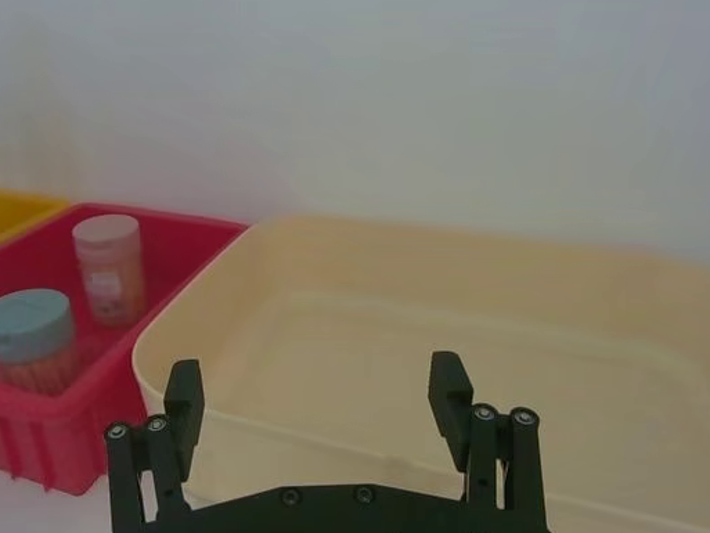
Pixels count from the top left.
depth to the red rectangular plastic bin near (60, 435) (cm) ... 27.0
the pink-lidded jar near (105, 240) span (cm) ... 8.7
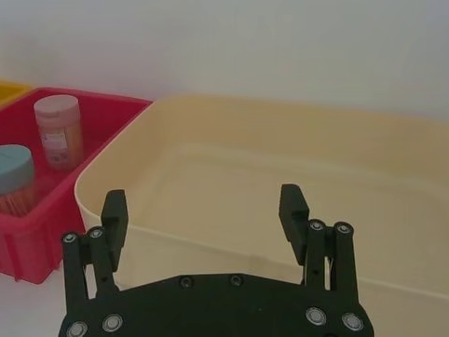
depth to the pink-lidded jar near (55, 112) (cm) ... 40.2
